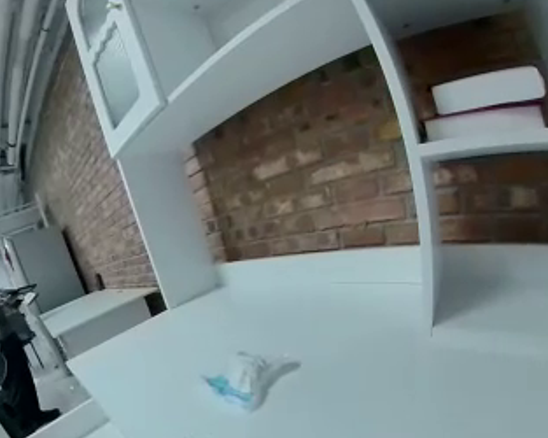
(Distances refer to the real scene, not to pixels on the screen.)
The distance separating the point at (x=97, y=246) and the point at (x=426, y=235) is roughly 2.107 meters.
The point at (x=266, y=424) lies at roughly 0.233 meters from the camera.
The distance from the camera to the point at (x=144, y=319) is 1.200 meters.
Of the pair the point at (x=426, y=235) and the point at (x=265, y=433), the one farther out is the point at (x=426, y=235).
